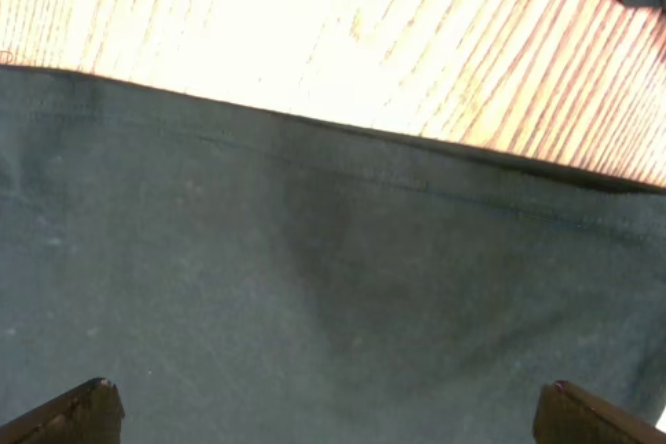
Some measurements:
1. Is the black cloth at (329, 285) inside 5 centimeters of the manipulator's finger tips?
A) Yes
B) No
B) No
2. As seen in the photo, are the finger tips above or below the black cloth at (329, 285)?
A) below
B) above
A) below
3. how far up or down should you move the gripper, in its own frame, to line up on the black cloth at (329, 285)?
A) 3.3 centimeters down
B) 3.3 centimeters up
A) 3.3 centimeters down
